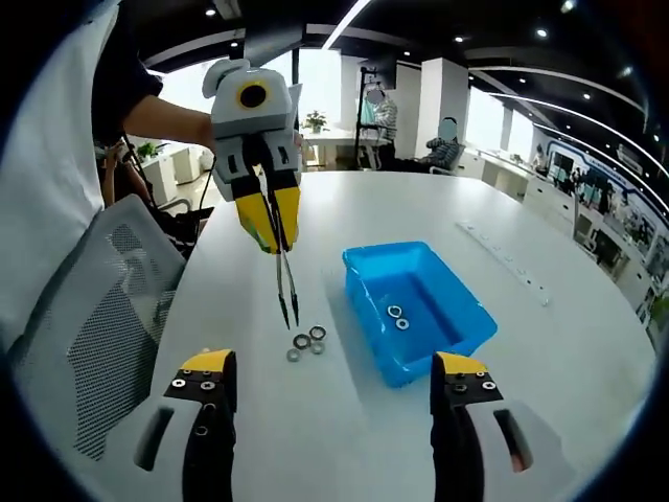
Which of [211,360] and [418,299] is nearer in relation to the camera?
[211,360]

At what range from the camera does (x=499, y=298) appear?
27.1 centimetres

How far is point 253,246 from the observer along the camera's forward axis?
36.5 centimetres

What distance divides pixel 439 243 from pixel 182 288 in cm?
45.3

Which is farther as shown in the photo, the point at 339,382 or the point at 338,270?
the point at 338,270

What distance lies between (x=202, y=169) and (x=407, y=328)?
4.847 meters

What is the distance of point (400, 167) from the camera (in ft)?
7.485

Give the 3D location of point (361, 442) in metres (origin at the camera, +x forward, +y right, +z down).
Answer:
(0.133, 0.021, 0.155)

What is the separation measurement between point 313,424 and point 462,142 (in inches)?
187.77

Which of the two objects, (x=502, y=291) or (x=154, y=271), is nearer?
(x=154, y=271)

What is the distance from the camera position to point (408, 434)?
13.7 cm

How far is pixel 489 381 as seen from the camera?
0.296 feet

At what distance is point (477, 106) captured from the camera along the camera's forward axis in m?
3.145

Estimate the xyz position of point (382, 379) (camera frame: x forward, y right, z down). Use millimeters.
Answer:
(186, 44, 119)

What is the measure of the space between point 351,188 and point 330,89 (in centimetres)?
381.6

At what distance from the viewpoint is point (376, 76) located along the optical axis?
1419 millimetres

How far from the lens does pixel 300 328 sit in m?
0.234

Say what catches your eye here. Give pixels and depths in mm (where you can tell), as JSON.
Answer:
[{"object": "washers", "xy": [304, 342], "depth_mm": 220}, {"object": "tweezers", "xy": [279, 261]}, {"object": "mesh chair", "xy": [115, 302]}]
